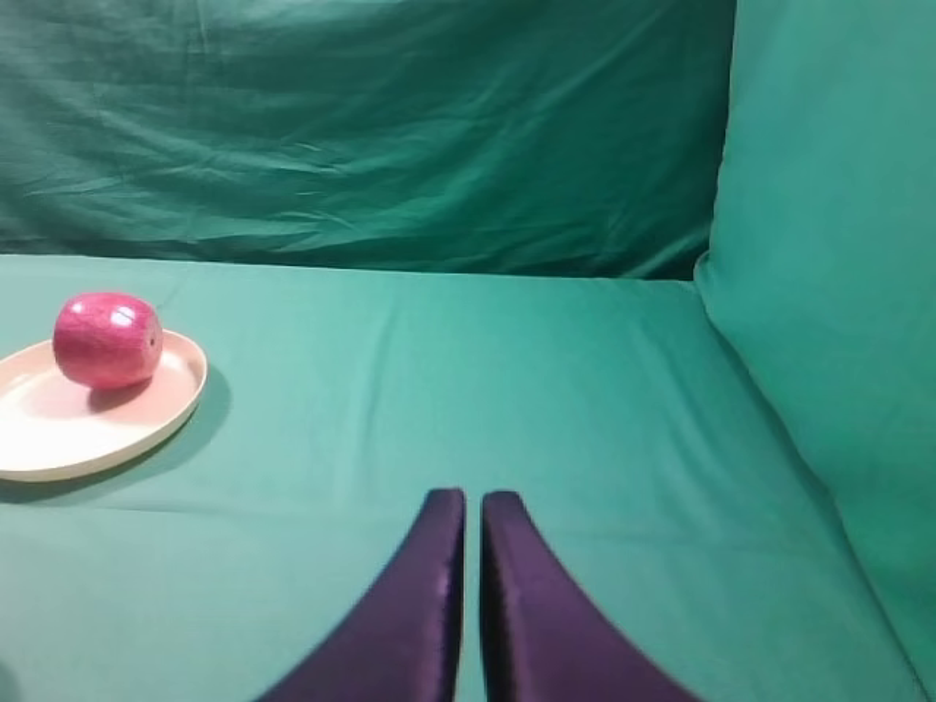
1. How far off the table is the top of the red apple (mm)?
Its top is 86 mm up.
